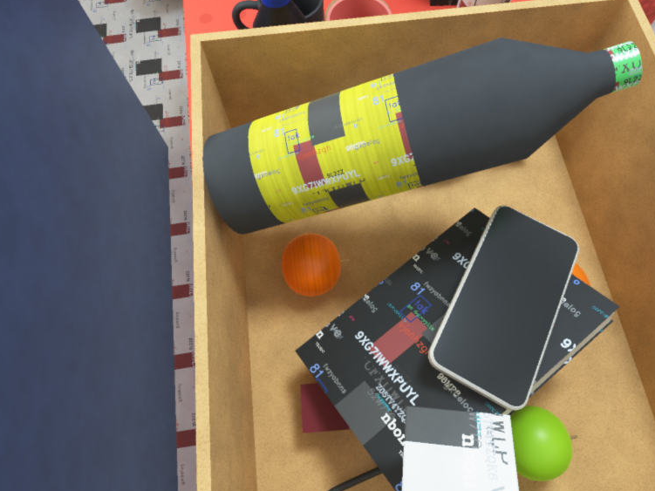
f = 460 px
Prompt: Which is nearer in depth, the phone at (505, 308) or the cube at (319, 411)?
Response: The phone is in front.

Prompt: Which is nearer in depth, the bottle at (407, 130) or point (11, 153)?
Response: The bottle at (407, 130) is in front.

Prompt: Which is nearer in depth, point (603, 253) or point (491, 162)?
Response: Point (491, 162) is in front.

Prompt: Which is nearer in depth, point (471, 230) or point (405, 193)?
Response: Point (471, 230) is in front.

